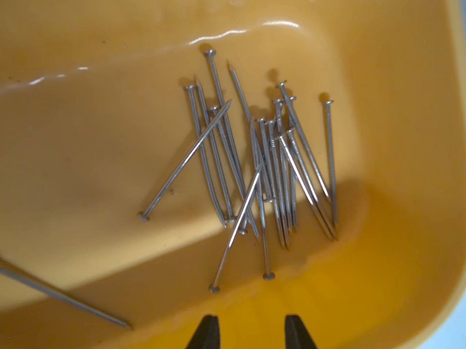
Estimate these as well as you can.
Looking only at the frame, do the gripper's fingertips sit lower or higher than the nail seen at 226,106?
lower
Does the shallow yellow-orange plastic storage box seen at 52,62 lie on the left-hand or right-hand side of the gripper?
left
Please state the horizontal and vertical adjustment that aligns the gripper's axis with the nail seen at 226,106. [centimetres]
left 1.6, up 6.5
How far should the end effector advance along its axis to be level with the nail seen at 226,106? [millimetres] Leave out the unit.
73
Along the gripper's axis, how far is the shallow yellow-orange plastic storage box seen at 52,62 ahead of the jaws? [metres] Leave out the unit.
0.061
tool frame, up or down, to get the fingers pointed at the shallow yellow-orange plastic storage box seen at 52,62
up
